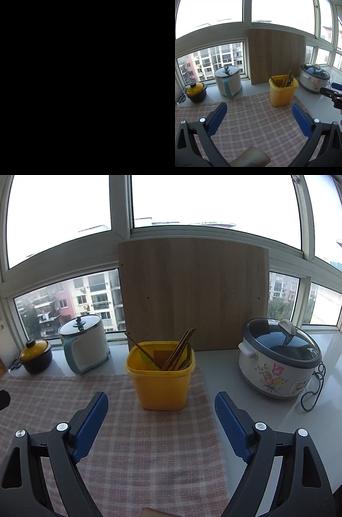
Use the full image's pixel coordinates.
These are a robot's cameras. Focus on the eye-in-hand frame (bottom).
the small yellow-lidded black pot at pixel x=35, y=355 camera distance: 47 cm
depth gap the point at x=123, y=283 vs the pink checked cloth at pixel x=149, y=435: 17 cm
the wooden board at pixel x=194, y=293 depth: 53 cm
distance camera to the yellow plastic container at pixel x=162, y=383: 32 cm
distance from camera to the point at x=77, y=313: 65 cm
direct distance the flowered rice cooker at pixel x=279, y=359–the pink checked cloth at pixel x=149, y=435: 35 cm
